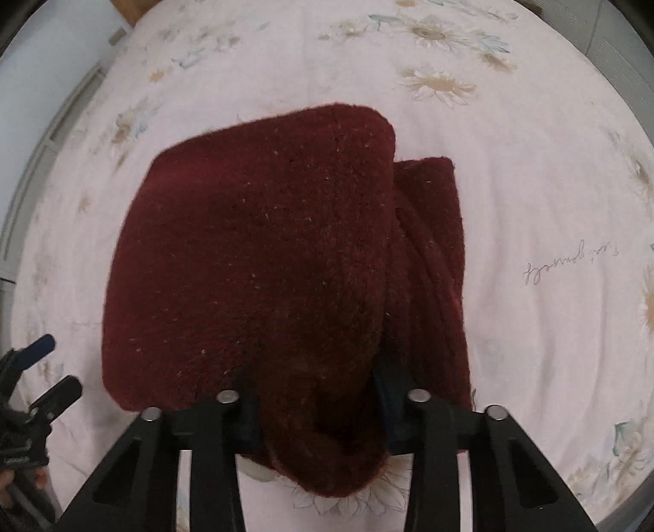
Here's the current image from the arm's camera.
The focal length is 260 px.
Question: What depth would a depth sensor at the camera report for the spot at (308,253)? Use m. Tell me briefly.
Answer: Maybe 0.119 metres.

Question: What depth would a depth sensor at the camera report for the spot at (322,244)? Use m. Tell me briefly.
Answer: Maybe 0.117 metres.

Question: What depth would a depth sensor at the camera report for the spot at (416,229)? Use m. Tell me briefly.
Answer: Maybe 0.152 metres.

Question: What depth would a depth sensor at the camera report for the spot at (552,272)? Use m. Tell me briefly.
Answer: Maybe 0.149 metres.

Question: What depth would a depth sensor at the camera report for the spot at (340,161)? Use m. Tell me briefly.
Answer: Maybe 0.126 metres.

Question: What depth would a depth sensor at the camera report for the spot at (315,253)? Use m. Tell me briefly.
Answer: Maybe 0.118 metres.

Question: What depth does the camera see the spot at (133,318) at? Use m. Tell me briefly.
Answer: It's roughly 0.137 metres from the lens.

